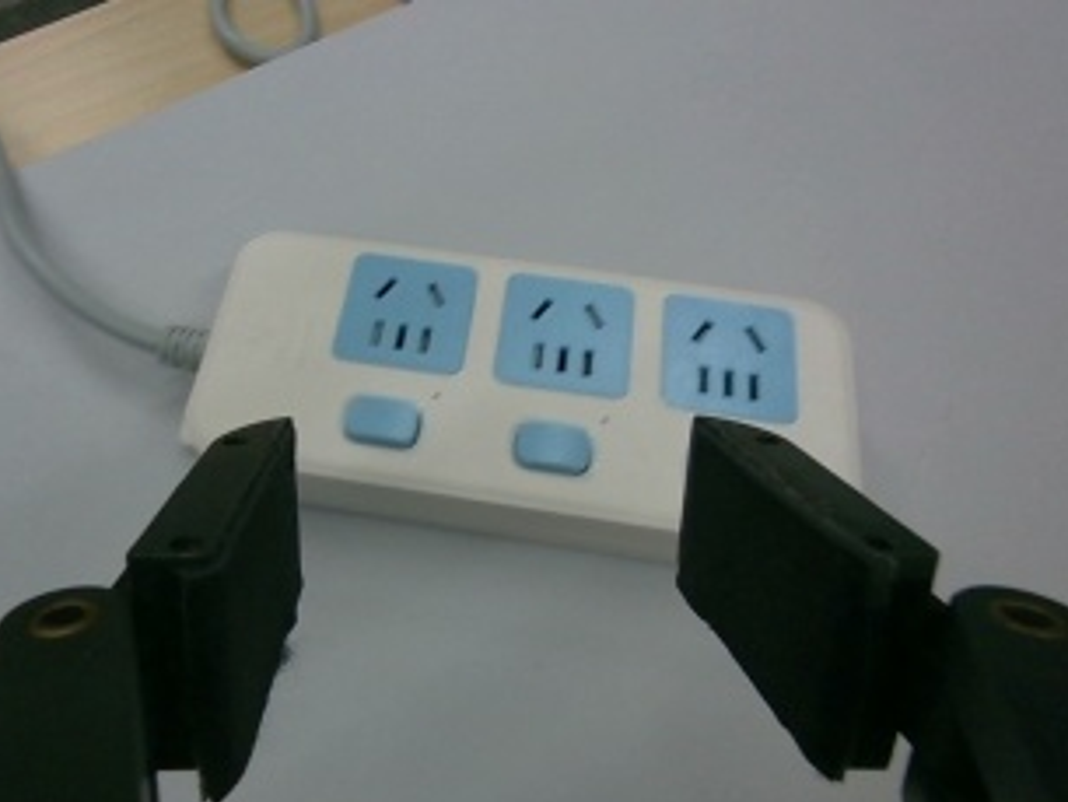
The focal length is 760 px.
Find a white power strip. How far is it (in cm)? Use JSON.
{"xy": [488, 383], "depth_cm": 19.3}
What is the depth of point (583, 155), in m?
0.268
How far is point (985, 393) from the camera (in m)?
0.229
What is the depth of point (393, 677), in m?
0.192
